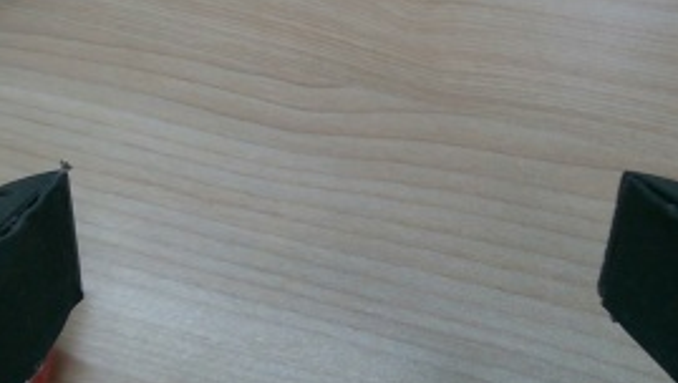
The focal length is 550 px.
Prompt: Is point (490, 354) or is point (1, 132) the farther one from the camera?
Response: point (1, 132)

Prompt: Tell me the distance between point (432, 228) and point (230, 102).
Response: 7.4 cm

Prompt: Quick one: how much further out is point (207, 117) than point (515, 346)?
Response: 2.9 cm

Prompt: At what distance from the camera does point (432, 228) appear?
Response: 15.5 cm

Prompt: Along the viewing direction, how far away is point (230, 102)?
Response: 17.3 cm

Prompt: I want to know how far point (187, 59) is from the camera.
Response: 18.1 cm

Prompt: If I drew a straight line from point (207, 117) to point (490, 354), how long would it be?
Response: 10.4 cm

